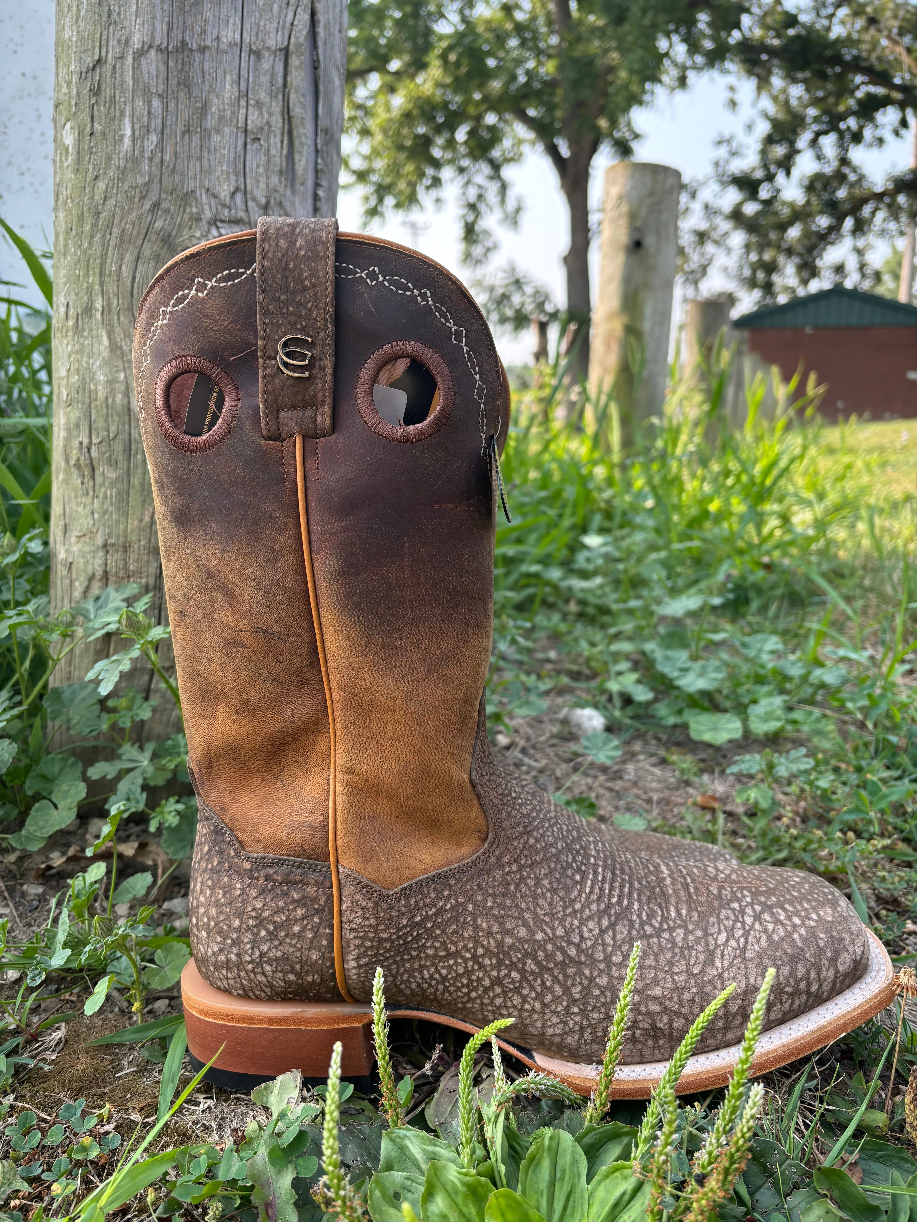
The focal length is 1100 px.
Estimate the real-world distance between the black hang tag string at (498, 477) and the boot vamp at (587, 934). -> Best guess: 21.4 cm.
Estimate the real-world distance between the boot shaft at (335, 515) and the point at (426, 613). -> Best guess: 6.0 cm.
Estimate the real-world distance between the brown leather cowboy boot at (391, 708) and the point at (167, 231). -> Best guess: 32.3 cm.
